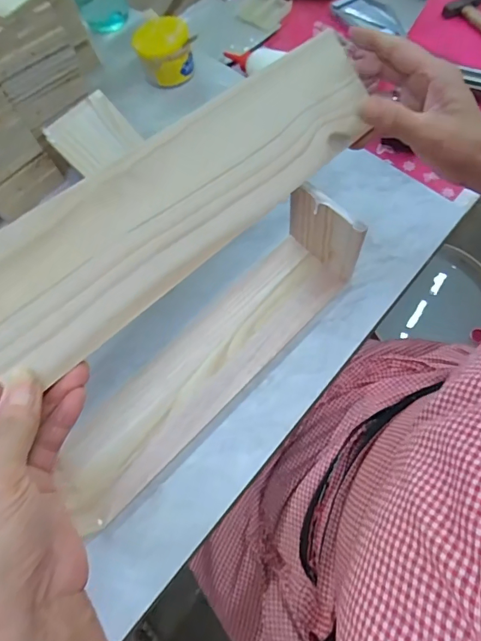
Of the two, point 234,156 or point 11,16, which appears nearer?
point 234,156

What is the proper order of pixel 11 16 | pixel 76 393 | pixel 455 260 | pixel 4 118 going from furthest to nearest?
pixel 455 260
pixel 4 118
pixel 11 16
pixel 76 393

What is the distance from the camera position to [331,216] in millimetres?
380

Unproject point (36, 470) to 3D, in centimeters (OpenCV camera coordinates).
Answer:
(-11.6, 8.3, 27.2)

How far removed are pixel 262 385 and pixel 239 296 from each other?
104mm

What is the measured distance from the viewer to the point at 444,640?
6.89 inches

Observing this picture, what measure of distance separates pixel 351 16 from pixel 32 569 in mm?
786

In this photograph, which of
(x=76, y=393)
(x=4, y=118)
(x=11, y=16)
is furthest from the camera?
(x=4, y=118)

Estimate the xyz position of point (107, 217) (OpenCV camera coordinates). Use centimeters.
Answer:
(-8.3, -6.6, 26.5)

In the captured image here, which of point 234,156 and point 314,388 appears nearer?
point 234,156

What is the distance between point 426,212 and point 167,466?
397 mm

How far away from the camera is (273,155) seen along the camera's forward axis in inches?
12.15

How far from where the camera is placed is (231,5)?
662mm

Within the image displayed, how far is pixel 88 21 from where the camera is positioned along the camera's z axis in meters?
0.636

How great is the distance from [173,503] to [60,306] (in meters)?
0.236

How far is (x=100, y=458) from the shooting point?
0.435 meters

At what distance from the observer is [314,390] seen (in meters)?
0.439

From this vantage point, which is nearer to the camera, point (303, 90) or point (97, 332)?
point (97, 332)

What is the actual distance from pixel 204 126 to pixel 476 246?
1.065 m

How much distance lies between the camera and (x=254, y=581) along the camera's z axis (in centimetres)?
47.0

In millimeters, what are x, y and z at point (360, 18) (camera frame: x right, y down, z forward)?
(201, -505, 630)

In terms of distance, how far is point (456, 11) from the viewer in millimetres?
604

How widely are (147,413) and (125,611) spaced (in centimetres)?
15.4
